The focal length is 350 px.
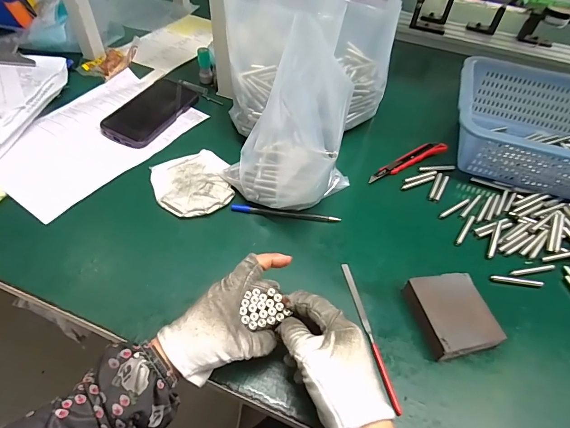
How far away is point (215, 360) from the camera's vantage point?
296 mm

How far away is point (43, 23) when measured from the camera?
67.4 cm

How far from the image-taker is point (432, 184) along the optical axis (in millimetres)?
521

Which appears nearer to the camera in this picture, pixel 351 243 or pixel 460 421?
pixel 460 421

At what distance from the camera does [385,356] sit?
1.160 feet

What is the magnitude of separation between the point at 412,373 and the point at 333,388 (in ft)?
0.423

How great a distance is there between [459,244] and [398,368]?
0.190 m

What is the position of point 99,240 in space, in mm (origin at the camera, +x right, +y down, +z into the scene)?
(-218, 31, 416)

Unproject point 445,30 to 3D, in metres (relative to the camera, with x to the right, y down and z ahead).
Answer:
(0.393, -0.449, 0.870)

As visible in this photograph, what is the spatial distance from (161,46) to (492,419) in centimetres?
83.9

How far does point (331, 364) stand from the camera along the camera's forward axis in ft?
0.869

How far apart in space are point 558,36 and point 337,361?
123.1cm

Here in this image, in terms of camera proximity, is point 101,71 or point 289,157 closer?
point 289,157

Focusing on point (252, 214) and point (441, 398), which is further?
point (252, 214)

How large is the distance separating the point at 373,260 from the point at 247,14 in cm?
43.2

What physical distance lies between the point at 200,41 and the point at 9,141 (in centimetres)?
45.4

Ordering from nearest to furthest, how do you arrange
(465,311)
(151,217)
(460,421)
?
(460,421) < (465,311) < (151,217)

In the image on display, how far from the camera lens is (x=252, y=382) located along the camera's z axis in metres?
0.331

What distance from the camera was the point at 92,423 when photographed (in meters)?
0.258

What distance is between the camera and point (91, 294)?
14.81 inches

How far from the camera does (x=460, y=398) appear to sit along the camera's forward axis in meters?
0.332

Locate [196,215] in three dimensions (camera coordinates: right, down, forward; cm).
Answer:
(-11.3, 0.2, 45.1)

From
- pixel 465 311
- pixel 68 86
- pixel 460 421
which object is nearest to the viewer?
pixel 460 421
